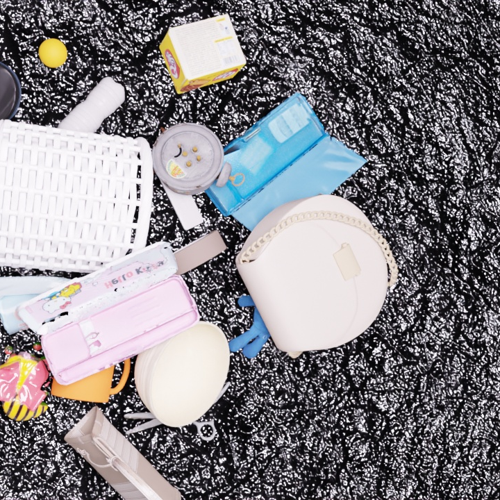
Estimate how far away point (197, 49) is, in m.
0.95
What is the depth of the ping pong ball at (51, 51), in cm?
92.2
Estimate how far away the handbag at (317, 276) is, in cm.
92.5
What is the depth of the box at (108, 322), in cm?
78.8
